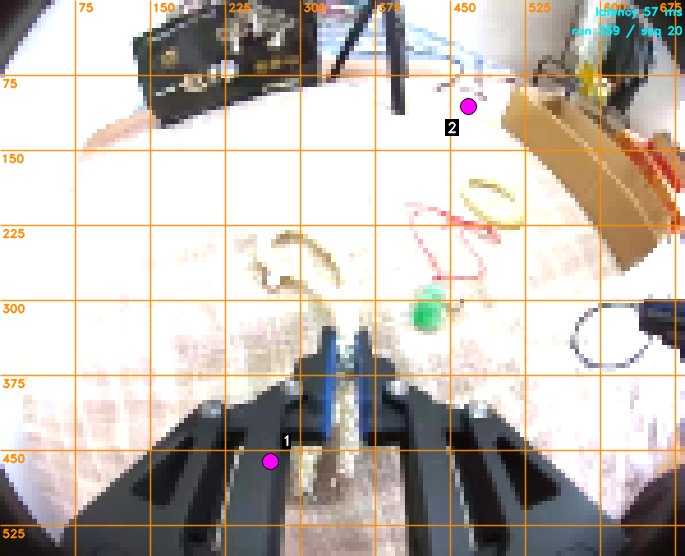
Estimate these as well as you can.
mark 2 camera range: 11.0 inches
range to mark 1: 1.9 inches
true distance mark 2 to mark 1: 15.8 inches
